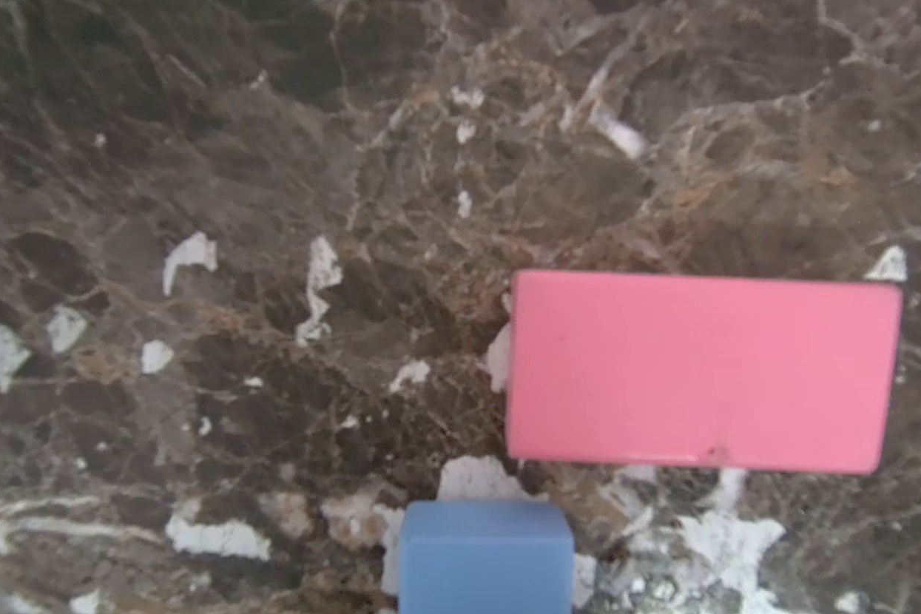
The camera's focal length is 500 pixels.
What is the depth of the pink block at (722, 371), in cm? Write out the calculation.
True size ≈ 6.1 cm
Edges: (507, 363), (893, 379)
Apparent size = √((893 − 507)² + (379 − 363)²) = 386 px
Depth = focal length × true size / apparent size = 500 × 6.1 / 386 = 7.9 cm
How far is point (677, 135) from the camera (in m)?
0.09
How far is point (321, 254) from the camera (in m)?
0.09
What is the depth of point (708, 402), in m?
0.08
